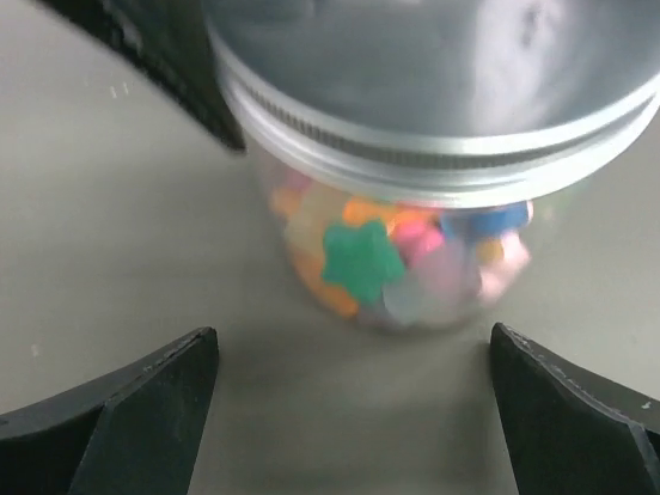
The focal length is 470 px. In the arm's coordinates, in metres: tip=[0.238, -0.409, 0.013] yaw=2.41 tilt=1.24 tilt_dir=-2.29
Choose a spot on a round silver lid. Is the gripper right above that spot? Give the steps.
Round silver lid: pixel (459, 73)
Where the gripper would land: (351, 340)
Error right in the picture ≈ 0.022 m
Error up in the picture ≈ 0.013 m
Picture right, in the arm's axes = (cos(yaw), sin(yaw)) = (cos(2.41), sin(2.41)) = (-0.744, 0.668)
Picture up, in the arm's axes = (-sin(yaw), cos(yaw)) = (-0.668, -0.744)
Move = error right × picture right + error up × picture up = 0.022 × (-0.744, 0.668) + 0.013 × (-0.668, -0.744) = (-0.025, 0.005) m
Target = tip + move = (0.238, -0.409) + (-0.025, 0.005) = (0.213, -0.404) m
Distance to move = √((-0.025)² + 0.005²) = 0.025 m
Lined up (within 0.02 m)? 0.025 ≥ 0.02, so no
